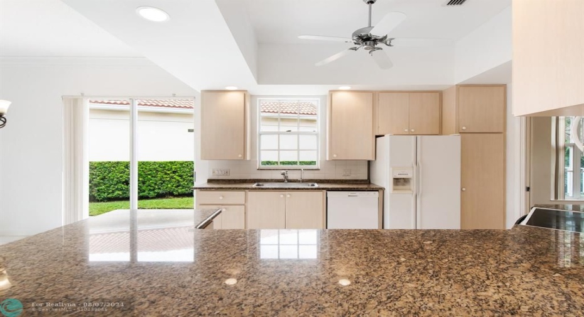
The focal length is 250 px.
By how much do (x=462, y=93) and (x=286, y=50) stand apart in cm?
229

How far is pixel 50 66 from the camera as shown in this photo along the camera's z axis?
12.7 feet

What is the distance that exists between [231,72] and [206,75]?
293 mm

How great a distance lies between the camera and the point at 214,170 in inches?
154

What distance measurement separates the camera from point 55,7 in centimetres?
257

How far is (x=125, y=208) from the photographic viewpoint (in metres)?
3.88

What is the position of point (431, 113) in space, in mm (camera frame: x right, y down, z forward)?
(1905, -608, 3469)

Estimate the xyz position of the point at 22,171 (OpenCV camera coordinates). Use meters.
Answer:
(-4.13, 0.19, 3.91)

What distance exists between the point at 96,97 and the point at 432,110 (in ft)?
16.1

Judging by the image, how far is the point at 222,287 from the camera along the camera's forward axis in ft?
2.05

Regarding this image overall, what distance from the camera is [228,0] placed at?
1.83 m

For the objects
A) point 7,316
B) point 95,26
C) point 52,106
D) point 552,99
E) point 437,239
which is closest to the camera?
point 7,316

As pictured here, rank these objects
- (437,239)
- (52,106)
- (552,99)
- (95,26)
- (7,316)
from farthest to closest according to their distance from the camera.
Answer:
(52,106) → (95,26) → (437,239) → (552,99) → (7,316)

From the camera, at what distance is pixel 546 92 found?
0.68 meters

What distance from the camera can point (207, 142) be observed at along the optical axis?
3.54 meters

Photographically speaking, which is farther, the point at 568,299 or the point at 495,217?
the point at 495,217

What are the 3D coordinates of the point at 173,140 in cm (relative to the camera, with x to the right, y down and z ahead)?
(-186, -28, 399)

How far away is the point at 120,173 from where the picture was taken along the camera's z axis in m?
3.96

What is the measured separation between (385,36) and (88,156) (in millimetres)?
4499

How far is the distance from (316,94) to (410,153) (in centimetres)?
158

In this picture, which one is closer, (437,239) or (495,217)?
(437,239)

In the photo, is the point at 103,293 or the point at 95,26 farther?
the point at 95,26

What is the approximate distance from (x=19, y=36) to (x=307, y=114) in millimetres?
3835
